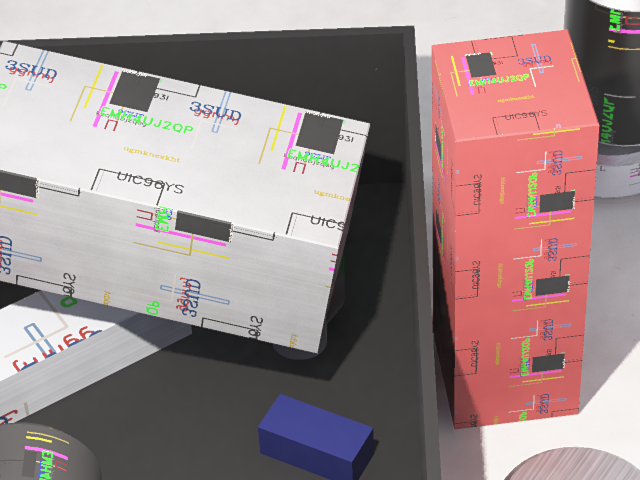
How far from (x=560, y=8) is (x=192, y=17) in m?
0.243

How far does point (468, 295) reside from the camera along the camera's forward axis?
3.446 feet

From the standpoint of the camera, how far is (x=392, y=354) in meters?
1.161

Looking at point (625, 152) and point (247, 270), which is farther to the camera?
point (625, 152)

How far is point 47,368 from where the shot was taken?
1.126m

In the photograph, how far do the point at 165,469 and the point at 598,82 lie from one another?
0.331 m

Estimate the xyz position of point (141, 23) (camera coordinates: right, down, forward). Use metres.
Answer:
(-0.118, -0.143, 1.379)

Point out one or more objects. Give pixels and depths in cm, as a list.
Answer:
- box (511, 225): 101.8 cm

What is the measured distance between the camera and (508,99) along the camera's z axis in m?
0.992

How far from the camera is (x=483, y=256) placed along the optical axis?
103.1 centimetres

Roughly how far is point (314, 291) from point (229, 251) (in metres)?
0.048

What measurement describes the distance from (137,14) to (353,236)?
0.848 ft

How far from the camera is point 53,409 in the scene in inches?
45.02

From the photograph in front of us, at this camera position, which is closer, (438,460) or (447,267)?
(438,460)

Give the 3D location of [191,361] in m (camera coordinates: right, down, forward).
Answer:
(-0.072, 0.068, 1.164)

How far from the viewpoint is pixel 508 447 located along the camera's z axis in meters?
1.115

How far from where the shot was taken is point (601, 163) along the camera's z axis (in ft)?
4.006

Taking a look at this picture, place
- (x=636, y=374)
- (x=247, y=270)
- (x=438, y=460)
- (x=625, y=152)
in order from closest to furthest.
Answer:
(x=438, y=460), (x=247, y=270), (x=636, y=374), (x=625, y=152)
